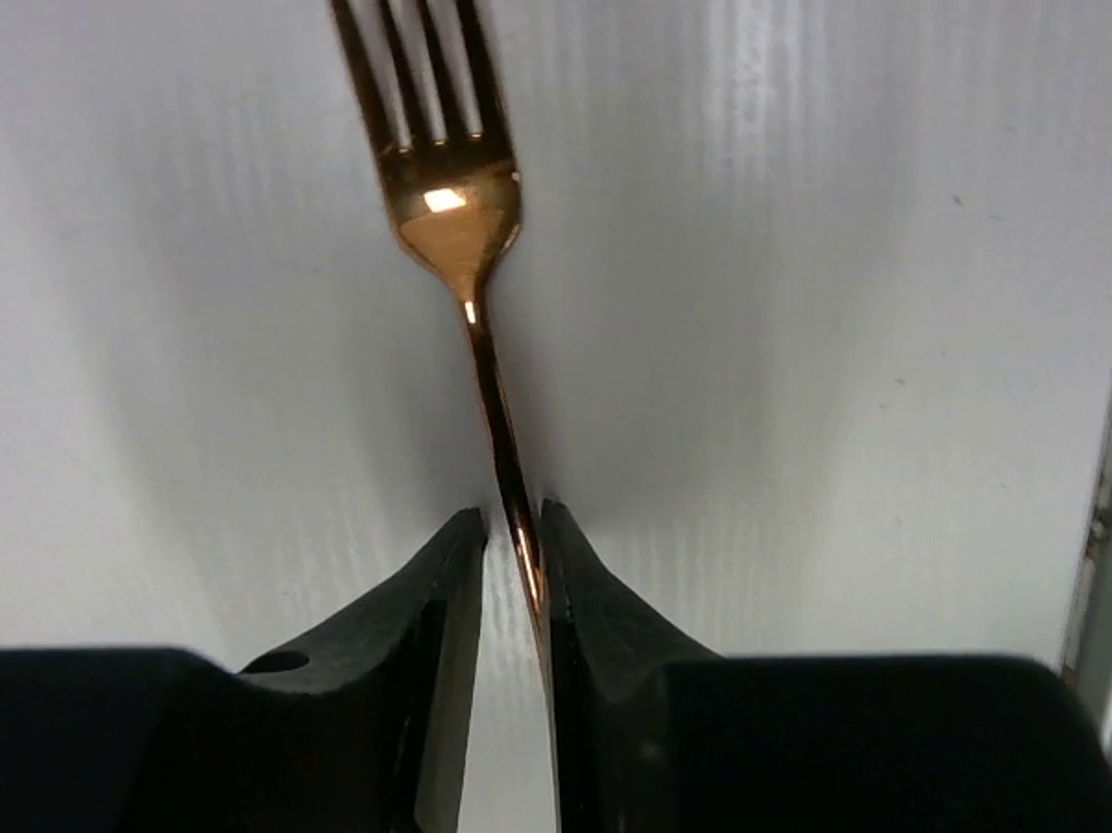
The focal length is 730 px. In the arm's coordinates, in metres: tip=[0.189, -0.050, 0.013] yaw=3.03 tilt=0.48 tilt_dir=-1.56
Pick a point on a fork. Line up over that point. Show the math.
Fork: pixel (451, 187)
Where the gripper would land: (510, 526)
Gap right in the picture ≈ -0.007 m
Gap up in the picture ≈ 0.066 m
Picture right, in the arm's axes = (cos(yaw), sin(yaw)) = (cos(3.03), sin(3.03)) = (-0.994, 0.111)
Picture up, in the arm's axes = (-sin(yaw), cos(yaw)) = (-0.111, -0.994)
Move = gap right × picture right + gap up × picture up = -0.007 × (-0.994, 0.111) + 0.066 × (-0.111, -0.994) = (0.000, -0.066) m
Goal = tip + move = (0.189, -0.050) + (0.000, -0.066) = (0.189, -0.116) m
Distance to move = √(0.000² + (-0.066)²) = 0.066 m
Lined up before the move (within 0.02 m)? 0.066 ≥ 0.02, so no
